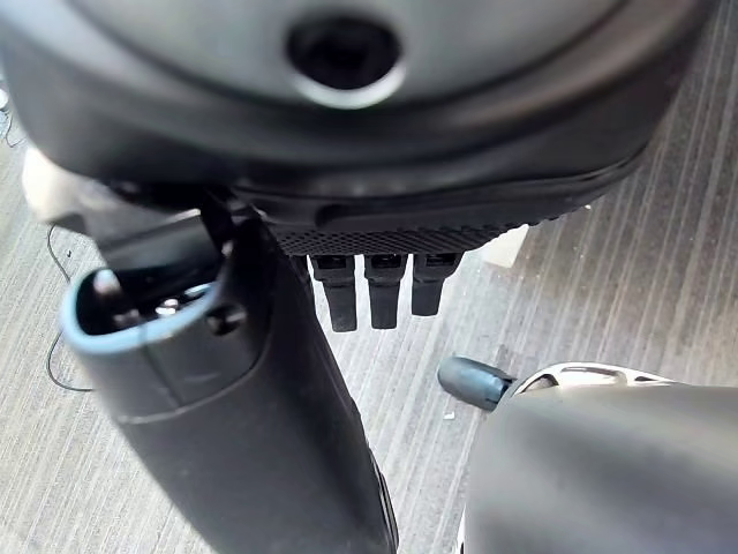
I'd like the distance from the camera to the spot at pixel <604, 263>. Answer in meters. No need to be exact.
0.60
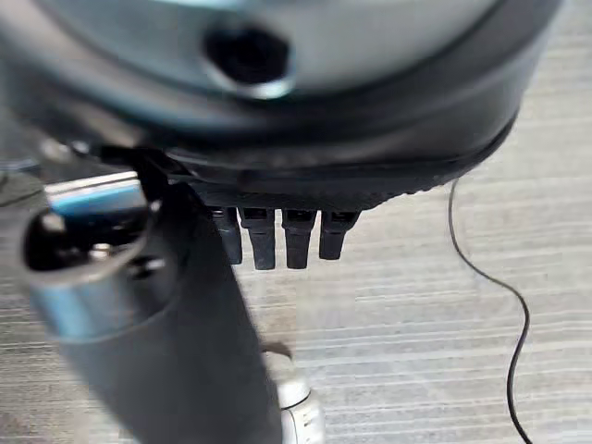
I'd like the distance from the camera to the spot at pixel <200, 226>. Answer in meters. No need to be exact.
0.06
